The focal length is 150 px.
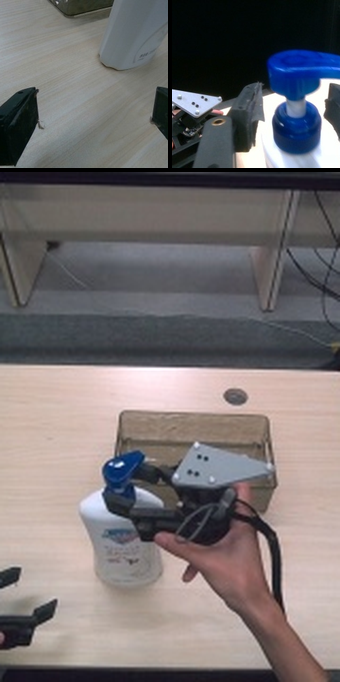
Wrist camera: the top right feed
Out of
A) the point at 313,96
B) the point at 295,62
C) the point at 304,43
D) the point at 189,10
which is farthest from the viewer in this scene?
the point at 304,43

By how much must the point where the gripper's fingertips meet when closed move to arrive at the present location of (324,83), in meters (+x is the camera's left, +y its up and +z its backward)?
(-0.236, 0.011, -0.444)

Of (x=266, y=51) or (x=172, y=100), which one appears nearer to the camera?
(x=172, y=100)

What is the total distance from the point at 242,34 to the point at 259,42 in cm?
14.6

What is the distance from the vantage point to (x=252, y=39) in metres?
1.11

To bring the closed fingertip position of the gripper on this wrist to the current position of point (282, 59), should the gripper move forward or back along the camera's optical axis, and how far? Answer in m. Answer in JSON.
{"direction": "back", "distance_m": 0.022}

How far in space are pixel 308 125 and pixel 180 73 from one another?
99.5cm

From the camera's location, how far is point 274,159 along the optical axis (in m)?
0.11

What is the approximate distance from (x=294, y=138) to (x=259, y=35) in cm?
110.3

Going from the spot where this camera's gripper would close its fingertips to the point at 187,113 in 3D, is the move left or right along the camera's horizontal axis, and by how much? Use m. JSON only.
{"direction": "left", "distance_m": 0.135}

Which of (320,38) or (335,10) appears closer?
(335,10)

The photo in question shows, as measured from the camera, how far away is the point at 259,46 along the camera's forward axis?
1162 mm

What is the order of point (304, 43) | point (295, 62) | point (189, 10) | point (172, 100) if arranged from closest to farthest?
point (295, 62) < point (172, 100) < point (189, 10) < point (304, 43)

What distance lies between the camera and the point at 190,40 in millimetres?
921

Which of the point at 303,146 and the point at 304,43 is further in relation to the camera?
the point at 304,43

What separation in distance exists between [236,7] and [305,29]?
2.065 ft

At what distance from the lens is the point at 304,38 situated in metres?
1.31

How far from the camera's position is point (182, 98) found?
256 mm

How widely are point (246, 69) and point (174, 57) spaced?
46.5 cm

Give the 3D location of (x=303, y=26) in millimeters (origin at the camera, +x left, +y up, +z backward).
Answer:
(-404, 491, -1257)

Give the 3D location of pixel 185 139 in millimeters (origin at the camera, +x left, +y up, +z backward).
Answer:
(114, -91, -269)

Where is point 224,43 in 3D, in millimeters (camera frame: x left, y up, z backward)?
(197, 261, -1029)

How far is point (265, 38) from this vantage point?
1.16 metres

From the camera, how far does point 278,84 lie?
0.271ft

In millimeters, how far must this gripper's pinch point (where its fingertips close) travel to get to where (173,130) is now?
232

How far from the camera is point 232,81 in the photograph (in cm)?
116.9

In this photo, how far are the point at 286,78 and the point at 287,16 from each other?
4.031 feet
